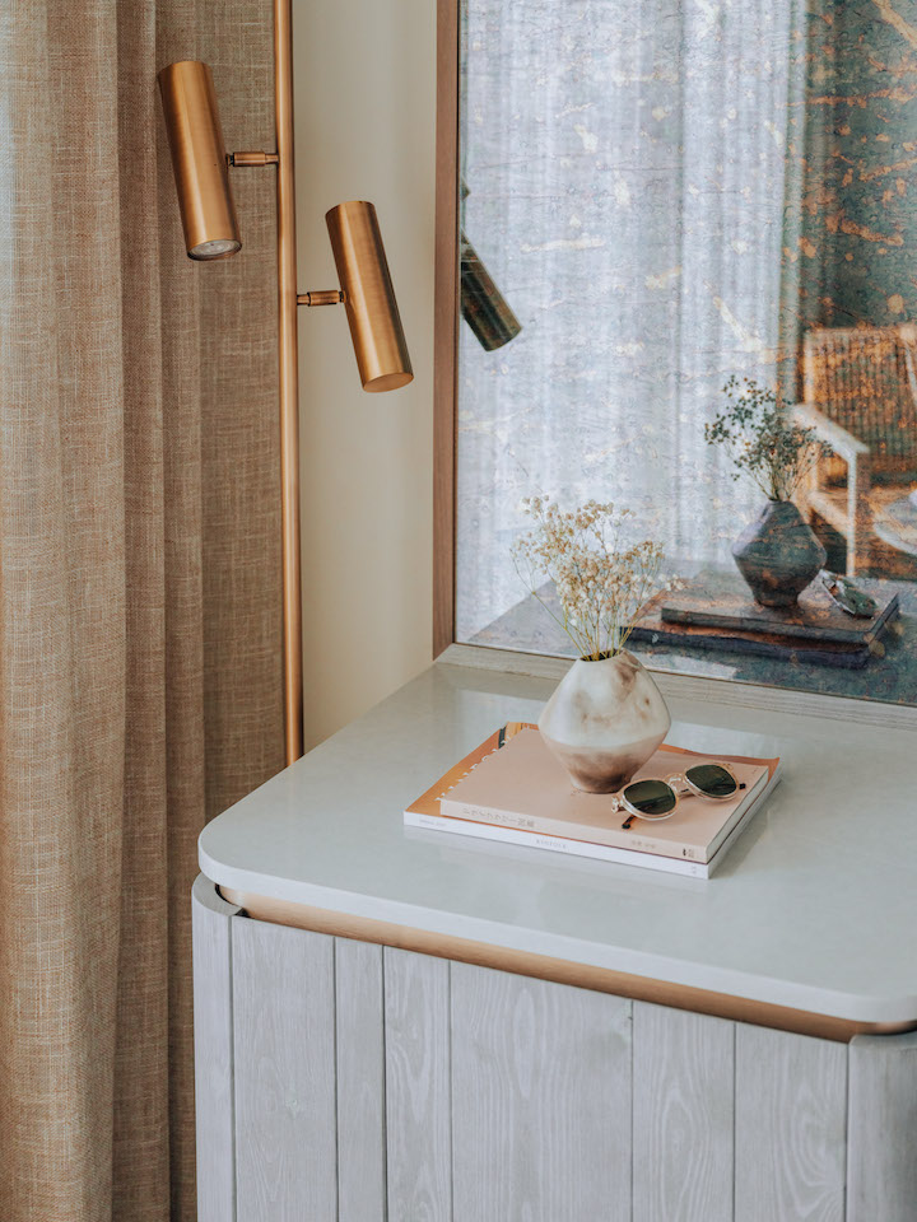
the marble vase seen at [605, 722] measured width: 16 cm.
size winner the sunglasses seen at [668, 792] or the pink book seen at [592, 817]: The pink book.
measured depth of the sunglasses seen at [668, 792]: 214 cm.
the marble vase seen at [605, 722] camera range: 217 cm.
